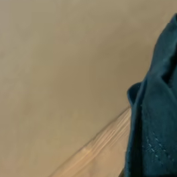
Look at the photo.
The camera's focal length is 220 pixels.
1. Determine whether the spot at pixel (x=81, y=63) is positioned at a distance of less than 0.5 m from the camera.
Yes.
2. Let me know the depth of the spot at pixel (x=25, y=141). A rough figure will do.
~0.50 m.
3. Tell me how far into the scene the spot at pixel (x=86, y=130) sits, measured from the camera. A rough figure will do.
~0.55 m.
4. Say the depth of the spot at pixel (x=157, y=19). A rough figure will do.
~0.39 m.
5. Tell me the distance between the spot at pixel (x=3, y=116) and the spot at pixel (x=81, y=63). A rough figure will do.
~0.17 m.
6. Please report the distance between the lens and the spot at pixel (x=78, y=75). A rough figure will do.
~0.42 m.
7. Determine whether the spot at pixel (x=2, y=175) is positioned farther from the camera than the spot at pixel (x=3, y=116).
Yes.
